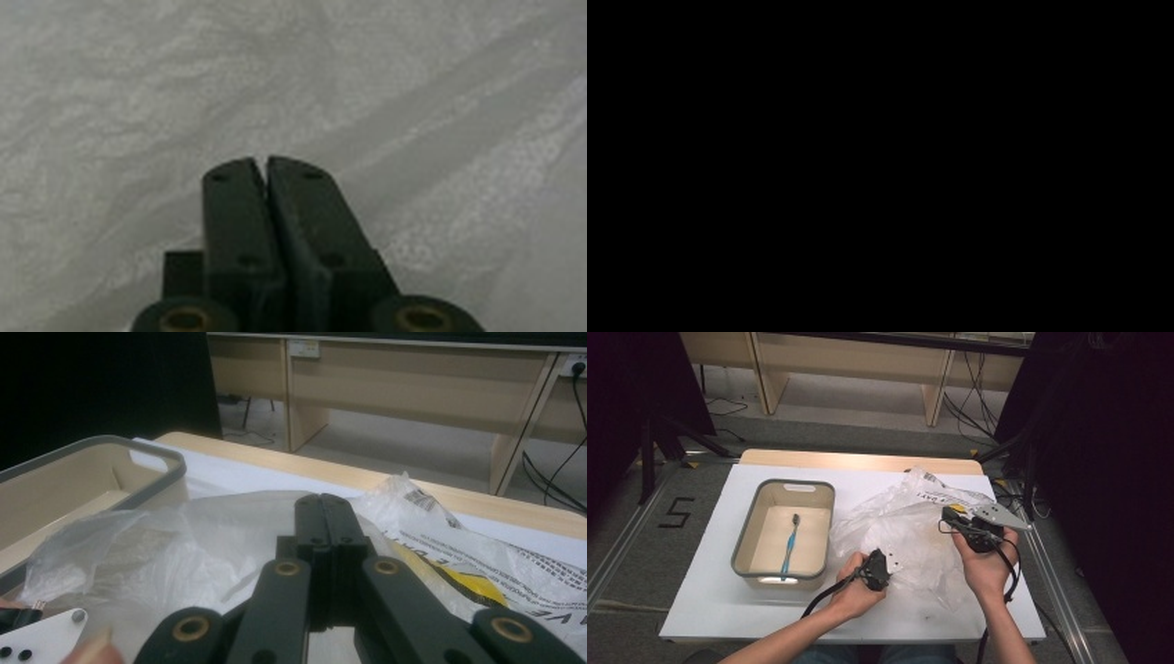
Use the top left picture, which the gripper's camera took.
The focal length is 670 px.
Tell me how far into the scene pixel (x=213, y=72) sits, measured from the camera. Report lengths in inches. The camera is separated from pixel (x=213, y=72) by 5.0in.
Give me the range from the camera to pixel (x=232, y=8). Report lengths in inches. The estimated depth of pixel (x=232, y=8) from the camera is 5.2in.
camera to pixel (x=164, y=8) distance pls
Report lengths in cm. The z-distance from the camera to pixel (x=164, y=8) is 13.3cm.
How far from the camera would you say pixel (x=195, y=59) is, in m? The estimated depth of pixel (x=195, y=59) from the camera is 0.128m.
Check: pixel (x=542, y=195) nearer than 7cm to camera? No.
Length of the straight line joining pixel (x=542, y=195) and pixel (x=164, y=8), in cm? The actual distance between pixel (x=542, y=195) and pixel (x=164, y=8) is close to 7.8cm.
